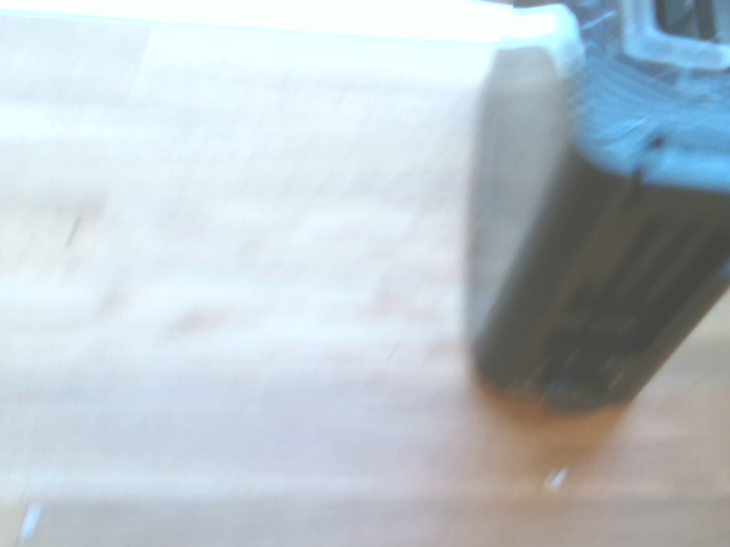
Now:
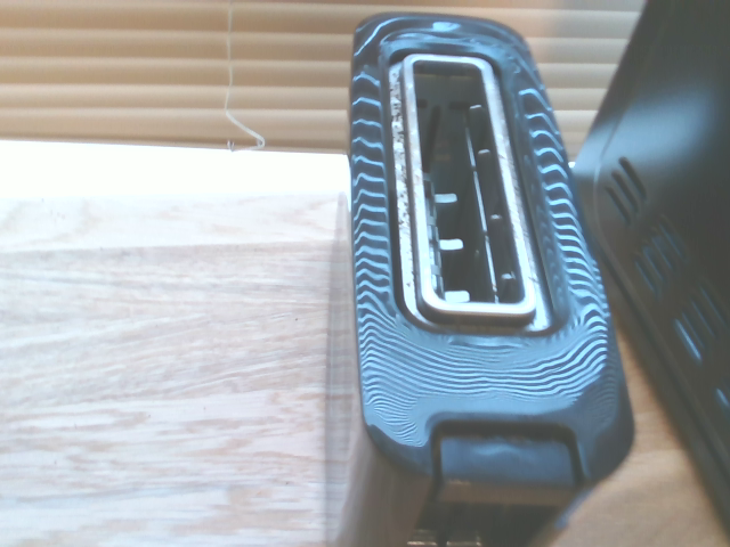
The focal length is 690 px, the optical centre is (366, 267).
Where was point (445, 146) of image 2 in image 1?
out of view
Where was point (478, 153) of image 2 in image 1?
out of view
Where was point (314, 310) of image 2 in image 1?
[453, 149]
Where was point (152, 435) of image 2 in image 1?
[306, 238]
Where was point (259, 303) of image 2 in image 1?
[401, 139]
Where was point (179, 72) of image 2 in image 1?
out of view
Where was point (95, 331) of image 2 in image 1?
[252, 149]
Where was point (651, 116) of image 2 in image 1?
out of view
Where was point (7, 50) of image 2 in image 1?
out of view
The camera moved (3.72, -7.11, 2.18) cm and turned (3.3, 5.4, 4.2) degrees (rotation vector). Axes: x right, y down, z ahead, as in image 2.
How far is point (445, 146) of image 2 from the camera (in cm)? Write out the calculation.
Same point in image 1: out of view, so can't triangulate
Estimated depth: about 32.0 cm
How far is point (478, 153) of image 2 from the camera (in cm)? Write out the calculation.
Same point in image 1: out of view, so can't triangulate
Estimated depth: about 27.6 cm
